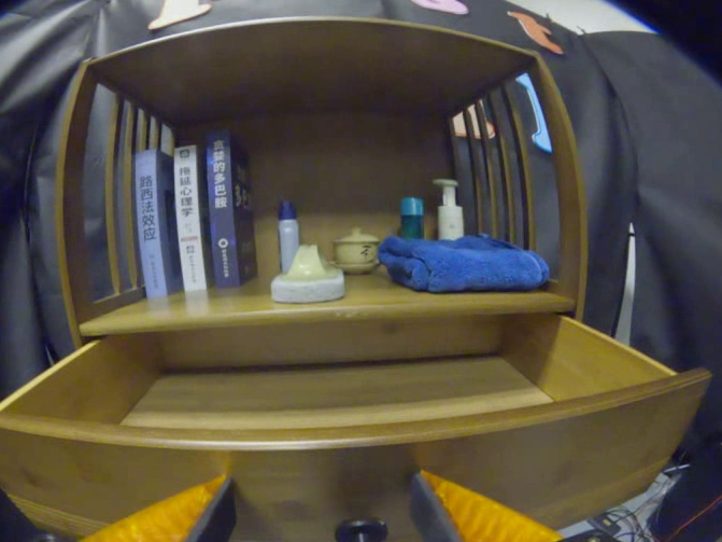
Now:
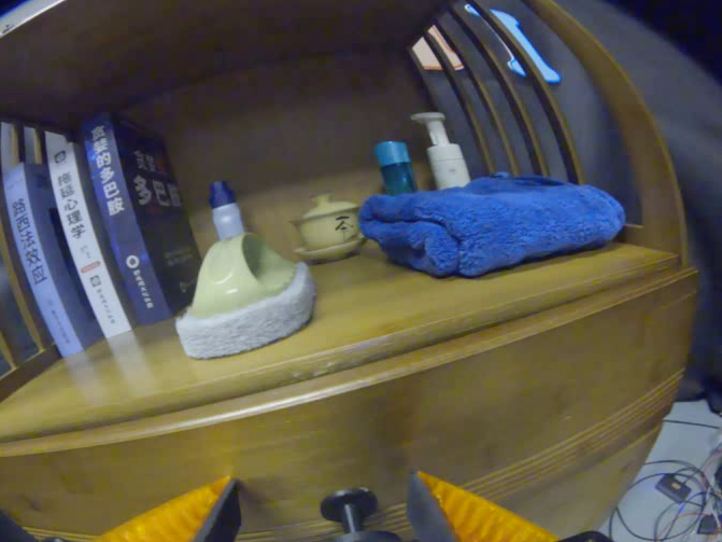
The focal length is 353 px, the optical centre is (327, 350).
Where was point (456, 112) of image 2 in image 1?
[468, 178]
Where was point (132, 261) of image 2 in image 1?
[223, 242]
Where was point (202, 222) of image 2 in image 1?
[265, 227]
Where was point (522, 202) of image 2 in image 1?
[473, 256]
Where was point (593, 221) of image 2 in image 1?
[517, 273]
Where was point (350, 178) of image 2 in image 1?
[379, 217]
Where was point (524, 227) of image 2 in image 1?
[468, 270]
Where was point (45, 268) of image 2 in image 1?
[156, 231]
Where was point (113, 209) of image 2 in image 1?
[219, 204]
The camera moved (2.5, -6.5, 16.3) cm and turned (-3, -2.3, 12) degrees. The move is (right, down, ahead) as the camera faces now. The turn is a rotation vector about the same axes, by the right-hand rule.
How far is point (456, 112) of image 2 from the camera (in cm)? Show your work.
Match in image 1: (468, 178)
Lens distortion: too large to triangulate
Estimated depth ≈ 32.5 cm
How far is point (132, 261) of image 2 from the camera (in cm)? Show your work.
Match in image 1: (223, 242)
Lens distortion: too large to triangulate
Estimated depth ≈ 29.1 cm
